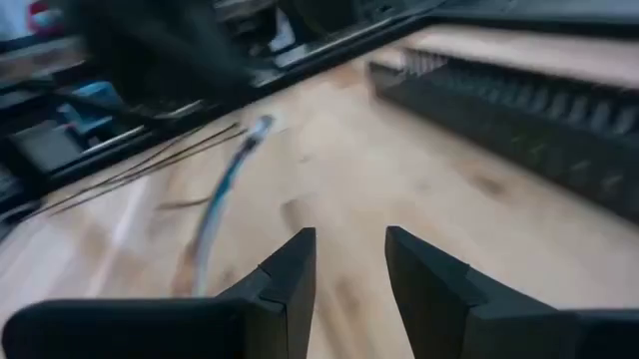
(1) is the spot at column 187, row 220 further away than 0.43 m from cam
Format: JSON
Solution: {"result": false}
